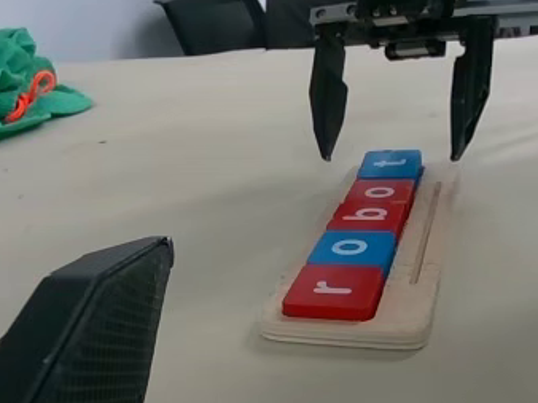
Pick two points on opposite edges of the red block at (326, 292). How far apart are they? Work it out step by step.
Physical span ≈ 3.2 cm
Endpoints: (291, 291), (381, 294)
Apparent span = √((381 - 291)² + (294 - 291)²) = 90 px
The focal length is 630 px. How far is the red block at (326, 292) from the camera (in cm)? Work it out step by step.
Distance = focal length · physical span / apparent span = 630 · 3.2 / 90 = 22.4 cm
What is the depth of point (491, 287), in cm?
24.2
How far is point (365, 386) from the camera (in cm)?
19.6
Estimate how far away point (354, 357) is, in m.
0.210
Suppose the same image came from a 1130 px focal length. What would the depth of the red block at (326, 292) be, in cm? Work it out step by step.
Distance = focal length · physical span / apparent span = 1130 · 3.2 / 90 = 40.2 cm
